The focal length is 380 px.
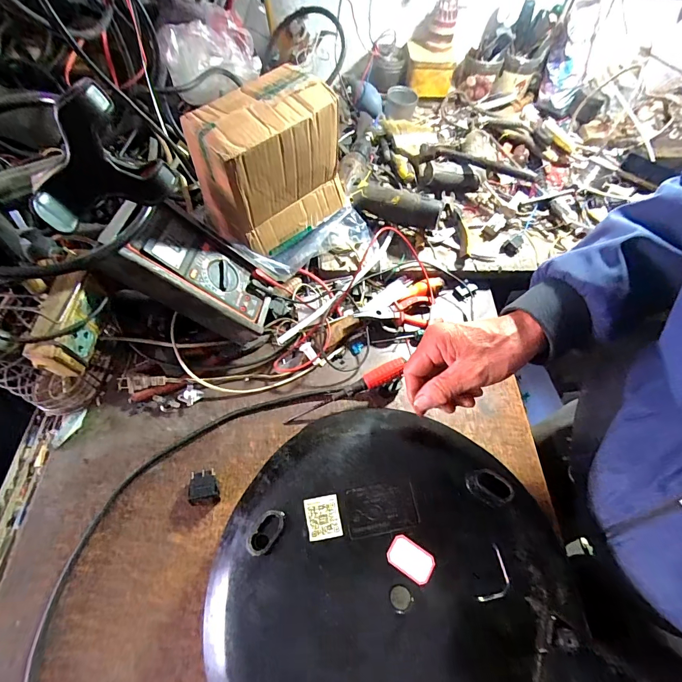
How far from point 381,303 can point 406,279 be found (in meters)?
0.071

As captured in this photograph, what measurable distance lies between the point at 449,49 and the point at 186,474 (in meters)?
1.029

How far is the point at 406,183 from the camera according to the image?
0.702 metres

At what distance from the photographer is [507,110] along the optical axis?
2.892 feet

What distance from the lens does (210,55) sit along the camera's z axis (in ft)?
1.941

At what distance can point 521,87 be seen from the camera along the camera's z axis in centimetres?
87.4

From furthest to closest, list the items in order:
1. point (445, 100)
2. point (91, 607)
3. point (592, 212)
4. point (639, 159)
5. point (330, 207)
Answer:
point (445, 100), point (639, 159), point (592, 212), point (330, 207), point (91, 607)

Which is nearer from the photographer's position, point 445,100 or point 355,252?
point 355,252

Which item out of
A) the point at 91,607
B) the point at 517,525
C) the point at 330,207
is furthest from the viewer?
the point at 330,207

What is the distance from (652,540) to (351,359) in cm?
35.7

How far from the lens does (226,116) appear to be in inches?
16.37

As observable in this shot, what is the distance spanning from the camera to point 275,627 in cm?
30.1

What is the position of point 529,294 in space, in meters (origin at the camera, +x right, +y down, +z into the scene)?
(0.176, -0.043, 0.353)

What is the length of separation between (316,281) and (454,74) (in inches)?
25.65

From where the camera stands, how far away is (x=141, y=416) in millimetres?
476

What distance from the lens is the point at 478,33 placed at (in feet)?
2.871

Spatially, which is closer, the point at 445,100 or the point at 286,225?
the point at 286,225

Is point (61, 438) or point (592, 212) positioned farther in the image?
point (592, 212)

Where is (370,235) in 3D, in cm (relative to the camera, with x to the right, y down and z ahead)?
(4.8, -17.1, 61.4)

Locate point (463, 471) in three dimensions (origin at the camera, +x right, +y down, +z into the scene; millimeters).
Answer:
(115, 123, 356)

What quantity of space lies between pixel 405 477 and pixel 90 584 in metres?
0.338

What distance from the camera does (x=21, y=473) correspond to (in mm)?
446

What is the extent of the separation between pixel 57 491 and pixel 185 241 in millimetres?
323
